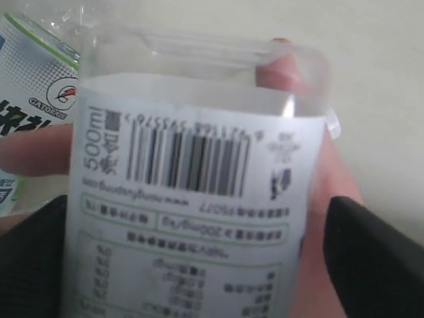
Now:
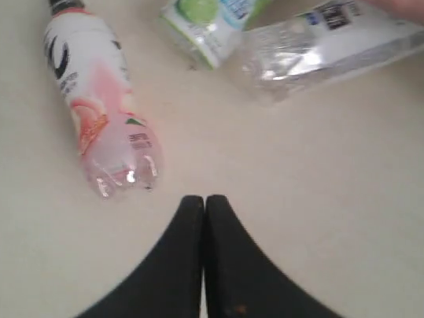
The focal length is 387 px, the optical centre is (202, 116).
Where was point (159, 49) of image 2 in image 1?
out of view
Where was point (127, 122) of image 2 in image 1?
out of view
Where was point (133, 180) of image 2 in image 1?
out of view
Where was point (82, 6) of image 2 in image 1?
out of view
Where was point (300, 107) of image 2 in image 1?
hidden
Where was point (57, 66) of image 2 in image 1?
out of view
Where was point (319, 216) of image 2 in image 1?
out of view
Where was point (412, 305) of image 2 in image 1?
out of view
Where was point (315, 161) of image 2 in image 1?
out of view
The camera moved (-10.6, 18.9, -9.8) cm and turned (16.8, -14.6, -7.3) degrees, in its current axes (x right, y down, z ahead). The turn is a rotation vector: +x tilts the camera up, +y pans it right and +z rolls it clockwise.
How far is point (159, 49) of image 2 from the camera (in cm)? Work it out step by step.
Same point in image 1: out of view, so can't triangulate
Depth ≈ 39.8 cm
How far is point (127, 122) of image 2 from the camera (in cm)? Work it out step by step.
Same point in image 1: out of view, so can't triangulate
Depth ≈ 31.6 cm
